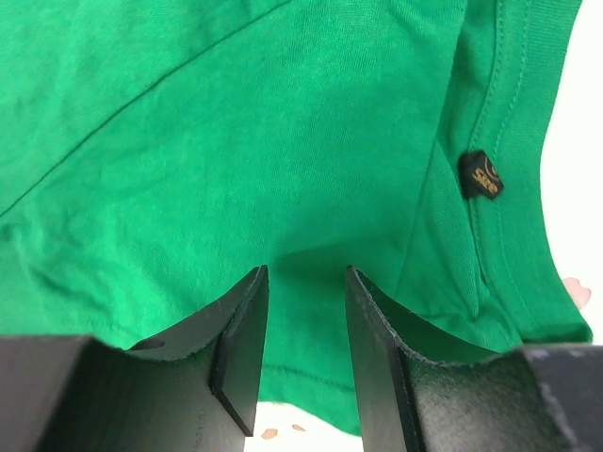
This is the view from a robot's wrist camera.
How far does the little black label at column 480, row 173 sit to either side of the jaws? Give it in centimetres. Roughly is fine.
6cm right.
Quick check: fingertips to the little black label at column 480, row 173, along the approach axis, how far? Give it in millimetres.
18mm.
